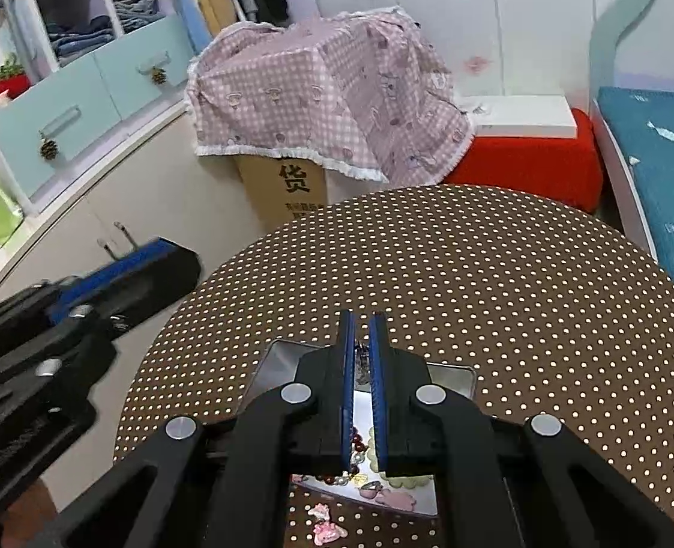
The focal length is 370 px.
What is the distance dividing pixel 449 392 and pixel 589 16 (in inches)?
61.46

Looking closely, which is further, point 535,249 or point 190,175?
point 190,175

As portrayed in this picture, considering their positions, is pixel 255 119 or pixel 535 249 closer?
pixel 535 249

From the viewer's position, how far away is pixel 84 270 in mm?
783

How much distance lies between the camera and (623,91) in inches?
38.89

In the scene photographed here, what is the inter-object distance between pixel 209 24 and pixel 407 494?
131.8 centimetres

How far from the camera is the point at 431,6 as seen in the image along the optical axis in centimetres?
113.6

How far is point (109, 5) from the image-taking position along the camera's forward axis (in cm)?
72.6

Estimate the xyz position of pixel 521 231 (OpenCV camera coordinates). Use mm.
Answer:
(195, -42, 358)

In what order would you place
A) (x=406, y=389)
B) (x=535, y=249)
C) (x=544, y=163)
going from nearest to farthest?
(x=406, y=389) → (x=535, y=249) → (x=544, y=163)

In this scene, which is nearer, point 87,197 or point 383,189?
point 87,197

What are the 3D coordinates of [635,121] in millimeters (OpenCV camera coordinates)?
(997, -480, 860)

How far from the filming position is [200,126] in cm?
101.7

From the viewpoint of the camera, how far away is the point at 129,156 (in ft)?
2.815

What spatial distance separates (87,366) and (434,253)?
0.342 m

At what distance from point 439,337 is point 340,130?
692mm

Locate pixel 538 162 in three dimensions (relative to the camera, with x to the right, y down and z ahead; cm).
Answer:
(69.8, -37.2, 110.6)

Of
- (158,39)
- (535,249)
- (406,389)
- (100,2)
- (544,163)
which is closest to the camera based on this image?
(406,389)

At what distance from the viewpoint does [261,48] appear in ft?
3.237

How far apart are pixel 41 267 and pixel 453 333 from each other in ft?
2.903

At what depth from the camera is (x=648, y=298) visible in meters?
0.249

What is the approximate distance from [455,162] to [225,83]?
0.823 meters

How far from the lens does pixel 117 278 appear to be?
10.9 cm
